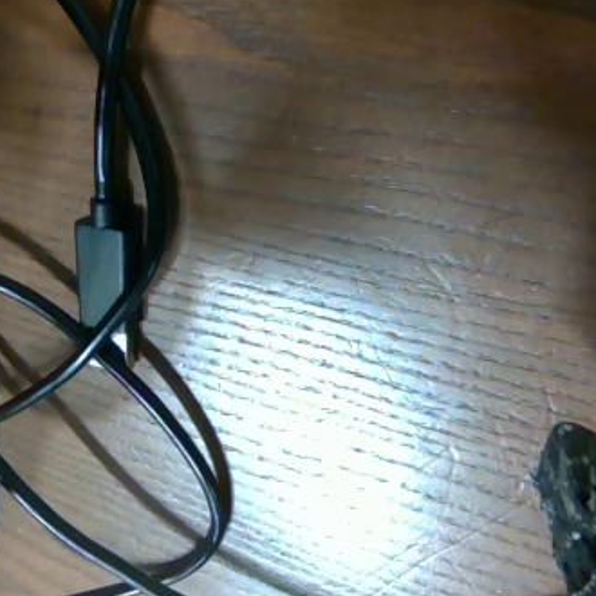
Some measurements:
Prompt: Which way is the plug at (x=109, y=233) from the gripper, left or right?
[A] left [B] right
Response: [A]

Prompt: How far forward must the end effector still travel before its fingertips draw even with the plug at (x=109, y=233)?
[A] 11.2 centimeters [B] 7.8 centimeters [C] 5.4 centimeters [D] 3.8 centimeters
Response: [C]

